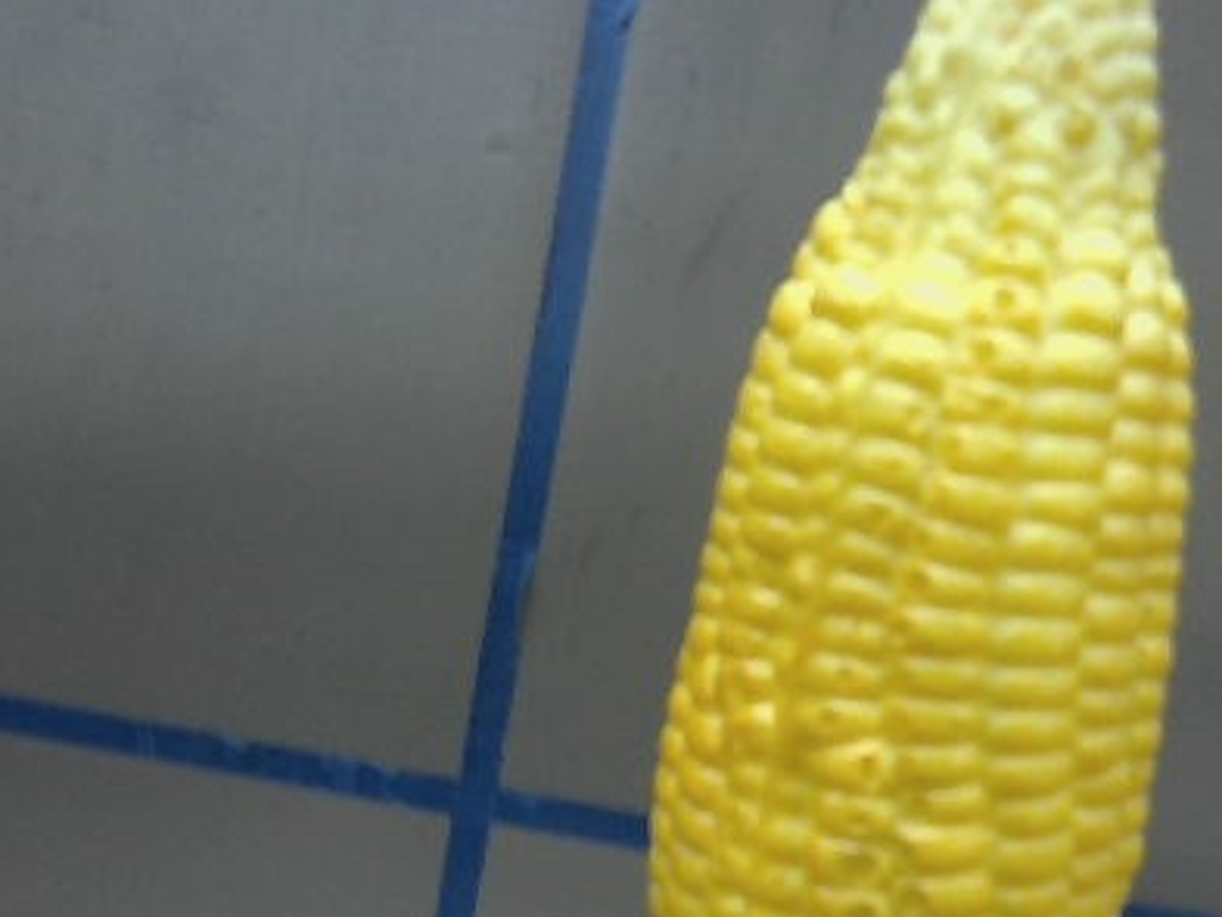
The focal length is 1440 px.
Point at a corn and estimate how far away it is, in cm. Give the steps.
Location: (915, 725)
Endpoints: (706, 544), (1172, 624)
Span in pixels = sqrt((1172 - 706)^2 + (624 - 544)^2) = 473 px
Physical span ≈ 4.1 cm
Distance = focal length * physical span / span in pixels = 1440 * 4.1 / 473 = 12.5 cm
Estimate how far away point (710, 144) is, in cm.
34.0
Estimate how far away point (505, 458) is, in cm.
35.7
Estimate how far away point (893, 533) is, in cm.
11.6
